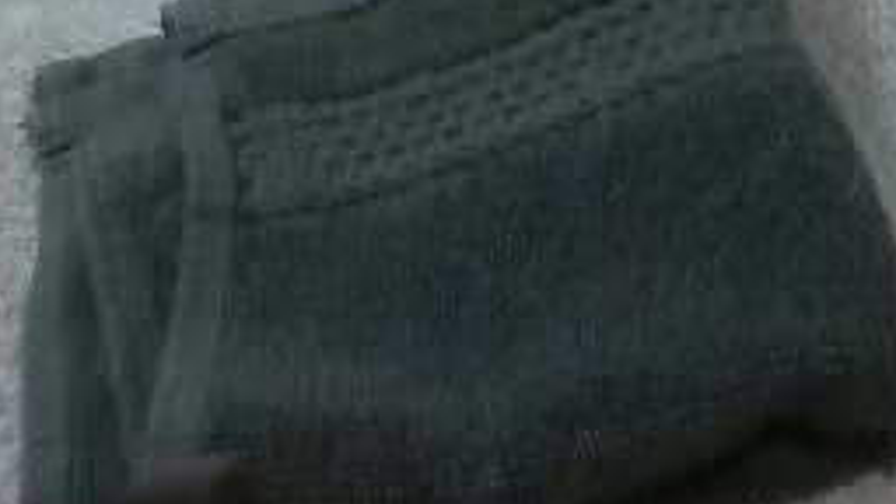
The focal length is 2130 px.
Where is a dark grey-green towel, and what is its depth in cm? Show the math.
Location: (477, 229)
Edge pixels: (32, 295), (839, 118)
Apparent span = sqrt((839 - 32)^2 + (295 - 118)^2) = 826 px
Real span ≈ 13.4 cm
Distance from the camera = focal length * real span / apparent span = 2130 * 13.4 / 826 = 34.6 cm
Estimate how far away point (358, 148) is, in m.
0.349
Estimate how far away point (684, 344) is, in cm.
32.8
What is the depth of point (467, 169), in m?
0.344
